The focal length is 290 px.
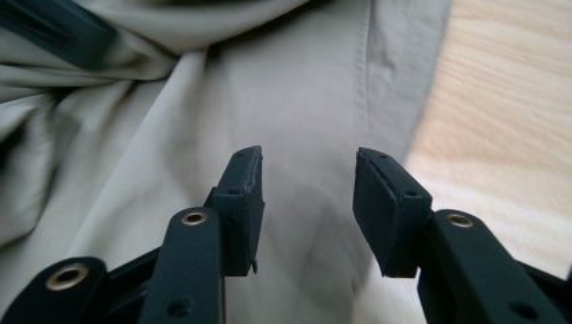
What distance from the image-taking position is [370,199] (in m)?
0.088

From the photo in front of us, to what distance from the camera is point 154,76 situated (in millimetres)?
162

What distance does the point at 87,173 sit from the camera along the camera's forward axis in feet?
0.427

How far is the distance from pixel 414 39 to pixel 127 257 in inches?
7.31

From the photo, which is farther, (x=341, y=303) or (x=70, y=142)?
(x=70, y=142)

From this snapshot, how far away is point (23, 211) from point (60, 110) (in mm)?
65

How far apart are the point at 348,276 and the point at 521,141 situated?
0.110 meters

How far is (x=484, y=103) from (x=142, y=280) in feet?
0.575

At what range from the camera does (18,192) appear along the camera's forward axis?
0.383 ft

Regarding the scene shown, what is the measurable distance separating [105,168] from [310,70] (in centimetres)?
11.4

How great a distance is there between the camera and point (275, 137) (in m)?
0.134

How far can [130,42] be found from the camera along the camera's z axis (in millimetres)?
134

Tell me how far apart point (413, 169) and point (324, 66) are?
7.3 cm

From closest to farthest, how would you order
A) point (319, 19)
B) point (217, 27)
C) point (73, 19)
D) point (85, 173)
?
point (73, 19) < point (85, 173) < point (217, 27) < point (319, 19)

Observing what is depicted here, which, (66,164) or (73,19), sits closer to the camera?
(73,19)

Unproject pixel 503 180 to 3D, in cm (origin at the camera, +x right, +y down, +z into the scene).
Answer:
(10.0, 0.8, 13.3)

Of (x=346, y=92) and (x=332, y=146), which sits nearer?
(x=332, y=146)

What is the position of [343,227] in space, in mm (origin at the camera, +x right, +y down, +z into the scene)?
(20, 23, 103)

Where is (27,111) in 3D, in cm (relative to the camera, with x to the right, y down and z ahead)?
(-12.4, -2.4, 14.0)

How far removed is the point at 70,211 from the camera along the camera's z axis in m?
0.117

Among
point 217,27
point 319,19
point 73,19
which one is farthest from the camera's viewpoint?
point 319,19

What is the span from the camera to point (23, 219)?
4.35 inches

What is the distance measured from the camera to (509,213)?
4.91 inches
